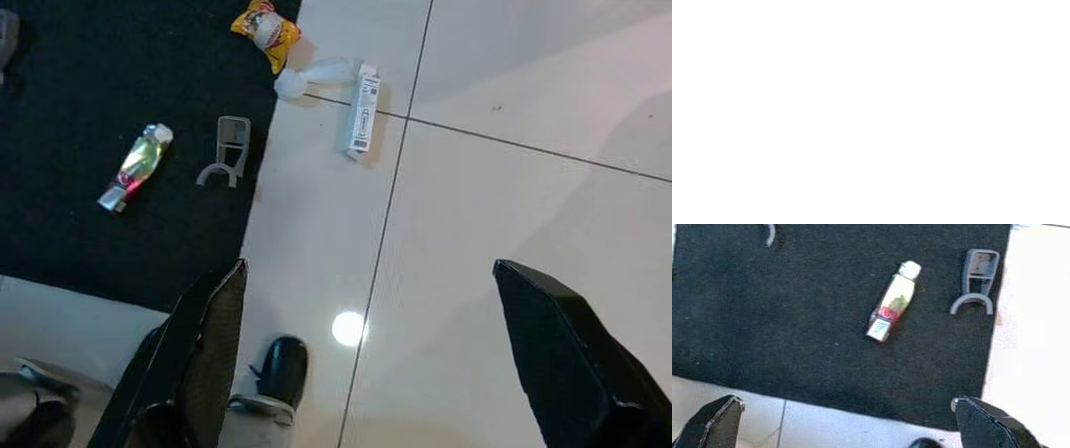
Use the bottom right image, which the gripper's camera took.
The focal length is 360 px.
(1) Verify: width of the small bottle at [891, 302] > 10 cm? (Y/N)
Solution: N.
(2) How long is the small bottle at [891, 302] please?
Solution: Along its longest axis, the small bottle at [891, 302] measures 15.6 cm.
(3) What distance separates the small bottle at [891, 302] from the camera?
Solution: From where the picture was taken, the small bottle at [891, 302] is about 64.4 cm away.
